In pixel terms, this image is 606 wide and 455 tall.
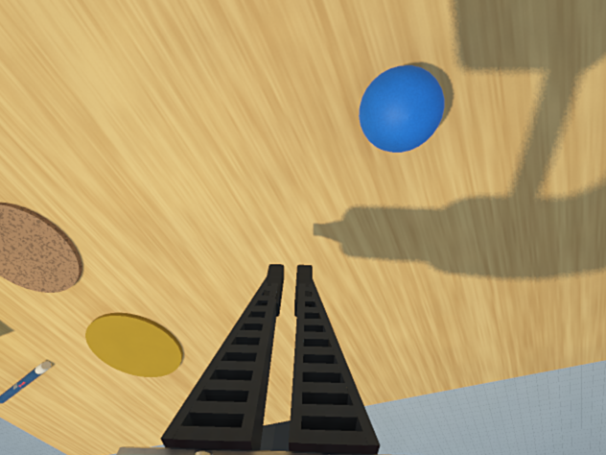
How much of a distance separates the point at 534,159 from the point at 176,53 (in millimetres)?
223

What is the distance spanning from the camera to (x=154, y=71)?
0.532ft

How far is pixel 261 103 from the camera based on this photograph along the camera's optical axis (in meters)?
0.167

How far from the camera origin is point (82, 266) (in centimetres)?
24.0

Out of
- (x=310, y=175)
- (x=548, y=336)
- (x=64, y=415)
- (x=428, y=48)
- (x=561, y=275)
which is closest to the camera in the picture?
(x=428, y=48)

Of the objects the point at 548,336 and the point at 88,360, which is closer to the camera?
the point at 548,336

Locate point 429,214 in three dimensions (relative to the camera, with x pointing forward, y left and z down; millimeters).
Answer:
(198, -89, -9)

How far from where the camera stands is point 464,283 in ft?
0.743

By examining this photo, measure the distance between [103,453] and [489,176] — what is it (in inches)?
24.50

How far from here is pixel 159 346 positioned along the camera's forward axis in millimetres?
283

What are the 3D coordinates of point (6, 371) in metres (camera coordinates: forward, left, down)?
(0.329, 0.348, 0.168)

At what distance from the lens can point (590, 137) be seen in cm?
16.6

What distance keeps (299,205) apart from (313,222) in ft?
0.054

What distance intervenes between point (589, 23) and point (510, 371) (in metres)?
0.288

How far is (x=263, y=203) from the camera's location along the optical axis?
0.658ft

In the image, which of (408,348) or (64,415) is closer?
(408,348)

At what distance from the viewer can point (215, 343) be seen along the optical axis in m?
0.282
